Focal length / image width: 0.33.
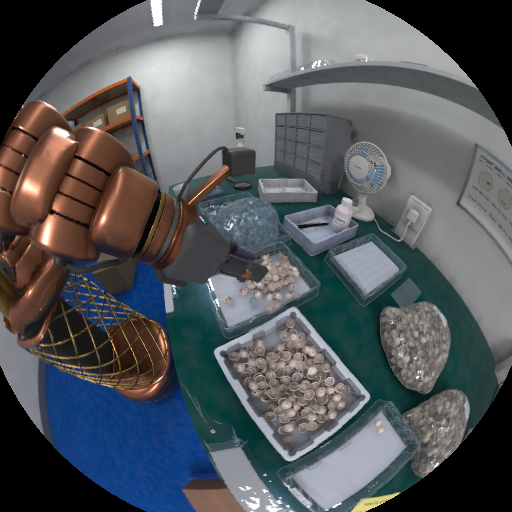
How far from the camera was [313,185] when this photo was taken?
67.0 cm

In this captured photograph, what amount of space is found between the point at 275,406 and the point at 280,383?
0.039 metres

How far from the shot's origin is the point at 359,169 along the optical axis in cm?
41.5

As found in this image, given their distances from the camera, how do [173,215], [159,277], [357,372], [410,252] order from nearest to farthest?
[173,215], [159,277], [357,372], [410,252]

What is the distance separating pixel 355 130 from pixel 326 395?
36.11 inches

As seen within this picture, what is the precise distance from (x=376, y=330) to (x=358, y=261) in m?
0.175

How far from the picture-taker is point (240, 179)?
0.797m

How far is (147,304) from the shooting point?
3.619 ft

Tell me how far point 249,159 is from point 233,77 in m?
2.316

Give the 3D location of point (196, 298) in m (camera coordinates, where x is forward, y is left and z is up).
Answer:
(0.322, 0.122, -0.087)

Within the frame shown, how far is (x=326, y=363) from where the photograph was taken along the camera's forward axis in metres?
0.212

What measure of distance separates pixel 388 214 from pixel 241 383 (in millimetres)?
773

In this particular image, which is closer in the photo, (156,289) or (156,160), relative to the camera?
(156,289)

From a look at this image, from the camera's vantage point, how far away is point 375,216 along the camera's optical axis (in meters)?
0.552

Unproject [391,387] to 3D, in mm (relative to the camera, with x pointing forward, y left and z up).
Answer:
(162, -244, -237)

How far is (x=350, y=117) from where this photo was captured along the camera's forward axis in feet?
1.620

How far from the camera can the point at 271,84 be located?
541 millimetres

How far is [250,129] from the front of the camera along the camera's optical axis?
1.420 meters

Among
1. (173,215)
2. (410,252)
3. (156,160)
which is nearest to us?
(173,215)

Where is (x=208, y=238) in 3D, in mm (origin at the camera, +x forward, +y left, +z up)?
(129, 38, 14)

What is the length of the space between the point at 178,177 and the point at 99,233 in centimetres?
222.4

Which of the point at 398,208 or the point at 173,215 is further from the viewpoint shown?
the point at 398,208

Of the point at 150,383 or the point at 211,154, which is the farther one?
the point at 150,383
